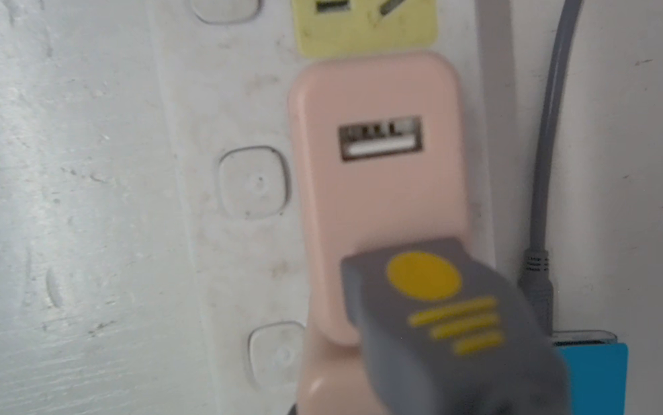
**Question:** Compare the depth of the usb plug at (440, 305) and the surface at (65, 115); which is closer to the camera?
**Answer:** The usb plug at (440, 305) is in front.

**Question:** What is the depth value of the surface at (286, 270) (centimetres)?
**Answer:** The surface at (286, 270) sits about 11.7 centimetres away.

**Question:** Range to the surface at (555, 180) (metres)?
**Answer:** Depth: 0.158 metres.

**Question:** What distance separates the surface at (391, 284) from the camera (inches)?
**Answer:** Maybe 2.6 inches.

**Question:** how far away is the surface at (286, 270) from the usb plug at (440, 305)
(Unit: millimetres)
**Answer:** Approximately 60 millimetres.

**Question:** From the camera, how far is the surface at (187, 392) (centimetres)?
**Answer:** Around 15.6 centimetres.

